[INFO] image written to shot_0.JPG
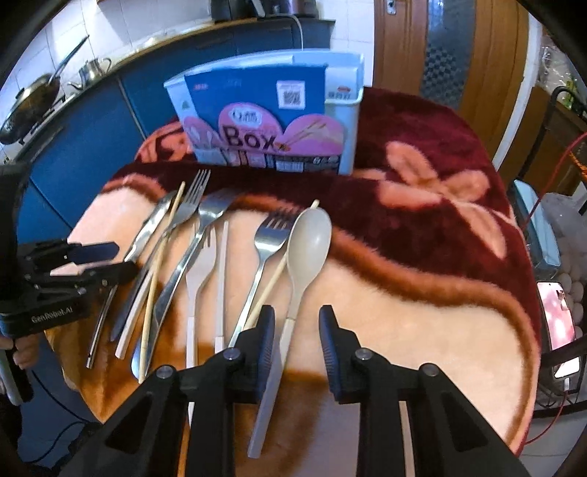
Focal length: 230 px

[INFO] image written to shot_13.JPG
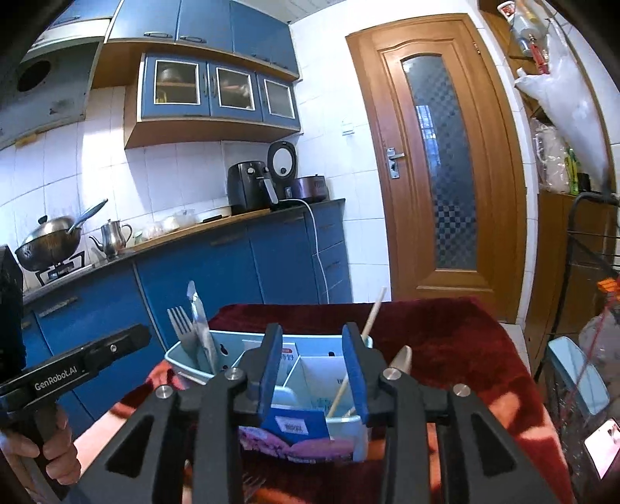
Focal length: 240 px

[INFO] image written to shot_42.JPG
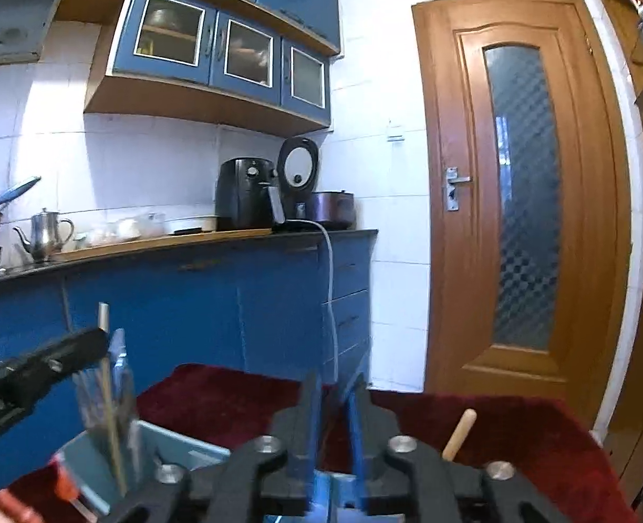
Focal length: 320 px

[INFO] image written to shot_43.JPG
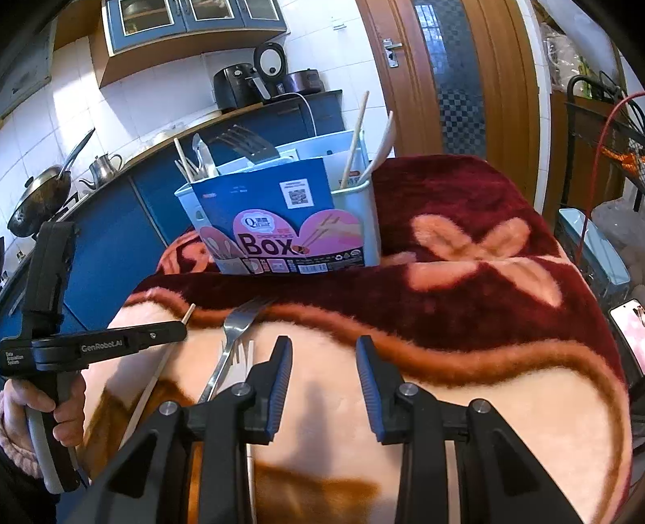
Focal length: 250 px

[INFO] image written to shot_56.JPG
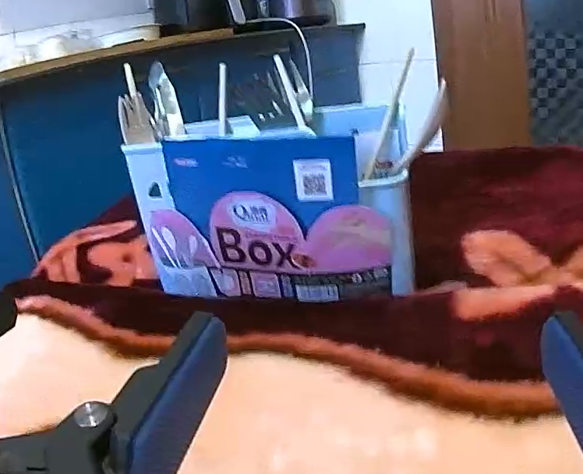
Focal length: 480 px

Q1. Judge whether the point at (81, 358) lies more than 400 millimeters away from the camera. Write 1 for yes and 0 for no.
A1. 0

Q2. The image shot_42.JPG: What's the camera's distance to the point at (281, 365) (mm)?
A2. 1026

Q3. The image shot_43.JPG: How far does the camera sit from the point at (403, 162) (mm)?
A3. 420

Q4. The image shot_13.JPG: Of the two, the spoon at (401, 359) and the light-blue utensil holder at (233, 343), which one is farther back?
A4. light-blue utensil holder

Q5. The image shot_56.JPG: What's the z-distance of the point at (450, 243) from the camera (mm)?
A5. 345

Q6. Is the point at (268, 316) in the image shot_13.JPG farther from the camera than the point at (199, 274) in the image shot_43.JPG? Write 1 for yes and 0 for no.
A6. 1

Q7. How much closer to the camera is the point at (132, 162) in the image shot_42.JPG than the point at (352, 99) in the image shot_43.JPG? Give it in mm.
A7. 218

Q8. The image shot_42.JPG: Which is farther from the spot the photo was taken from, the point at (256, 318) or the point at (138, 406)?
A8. point at (256, 318)

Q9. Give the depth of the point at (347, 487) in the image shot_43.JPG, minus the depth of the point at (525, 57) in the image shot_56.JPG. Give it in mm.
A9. -1161

